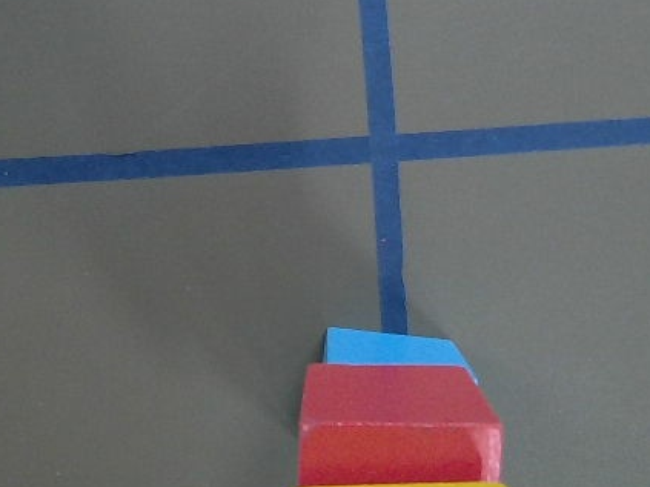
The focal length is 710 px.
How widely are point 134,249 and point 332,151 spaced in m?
0.081

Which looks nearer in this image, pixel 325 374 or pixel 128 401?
pixel 325 374

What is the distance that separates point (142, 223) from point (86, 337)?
47 millimetres

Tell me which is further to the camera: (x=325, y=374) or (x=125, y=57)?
(x=125, y=57)

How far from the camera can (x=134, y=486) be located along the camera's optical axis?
0.276 m

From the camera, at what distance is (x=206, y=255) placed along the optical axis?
0.264 metres

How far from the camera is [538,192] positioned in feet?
0.858

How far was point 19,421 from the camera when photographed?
0.894 feet

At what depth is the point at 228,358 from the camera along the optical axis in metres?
0.269

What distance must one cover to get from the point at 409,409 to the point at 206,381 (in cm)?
11.2

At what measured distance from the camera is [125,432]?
27.3cm

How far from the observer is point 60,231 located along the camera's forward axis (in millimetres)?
263

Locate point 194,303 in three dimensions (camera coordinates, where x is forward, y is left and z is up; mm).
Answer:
(267, 48, -22)

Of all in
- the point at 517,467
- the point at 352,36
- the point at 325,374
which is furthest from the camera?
the point at 517,467

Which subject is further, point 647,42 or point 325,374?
point 647,42

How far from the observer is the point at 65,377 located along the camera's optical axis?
0.270 m

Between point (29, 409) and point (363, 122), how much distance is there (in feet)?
0.537

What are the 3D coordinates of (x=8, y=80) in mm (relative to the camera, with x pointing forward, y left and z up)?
(257, 112, 58)

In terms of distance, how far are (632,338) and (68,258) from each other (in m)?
0.213

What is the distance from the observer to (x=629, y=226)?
263 millimetres

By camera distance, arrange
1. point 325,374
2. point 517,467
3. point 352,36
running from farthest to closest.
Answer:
1. point 517,467
2. point 352,36
3. point 325,374

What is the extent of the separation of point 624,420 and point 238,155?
0.178 metres

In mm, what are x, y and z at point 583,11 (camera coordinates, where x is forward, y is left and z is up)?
(253, -93, 84)
